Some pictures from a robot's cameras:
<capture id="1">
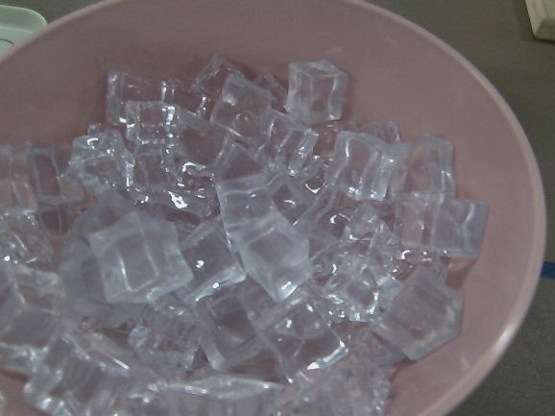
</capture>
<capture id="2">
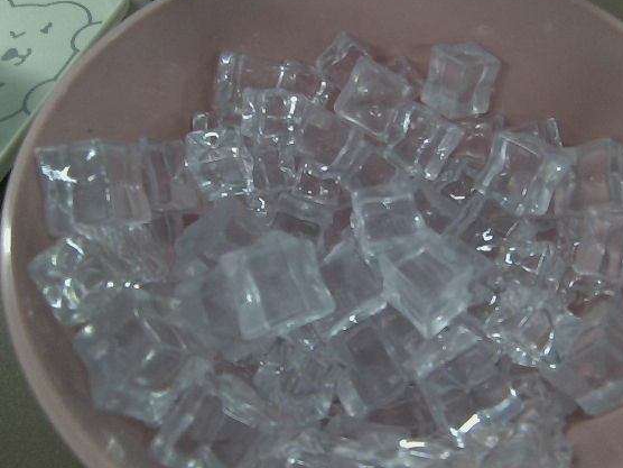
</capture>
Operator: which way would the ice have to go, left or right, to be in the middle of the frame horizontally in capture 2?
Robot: Left.
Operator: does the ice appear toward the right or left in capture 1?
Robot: Left.
